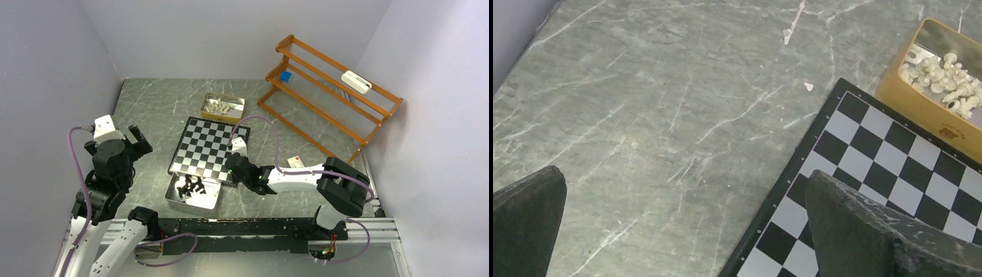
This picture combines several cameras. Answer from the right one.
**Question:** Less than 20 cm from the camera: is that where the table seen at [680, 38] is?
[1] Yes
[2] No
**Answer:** [2]

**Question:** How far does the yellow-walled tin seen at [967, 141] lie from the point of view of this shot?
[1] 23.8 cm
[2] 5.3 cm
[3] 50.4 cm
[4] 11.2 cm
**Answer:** [3]

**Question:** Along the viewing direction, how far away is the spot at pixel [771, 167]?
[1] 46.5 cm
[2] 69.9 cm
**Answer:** [1]

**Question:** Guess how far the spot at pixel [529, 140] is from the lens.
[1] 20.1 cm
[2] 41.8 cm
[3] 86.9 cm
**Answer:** [2]

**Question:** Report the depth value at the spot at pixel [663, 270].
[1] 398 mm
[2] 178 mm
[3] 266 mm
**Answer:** [1]

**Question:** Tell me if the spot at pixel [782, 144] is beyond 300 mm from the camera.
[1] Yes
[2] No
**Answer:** [1]

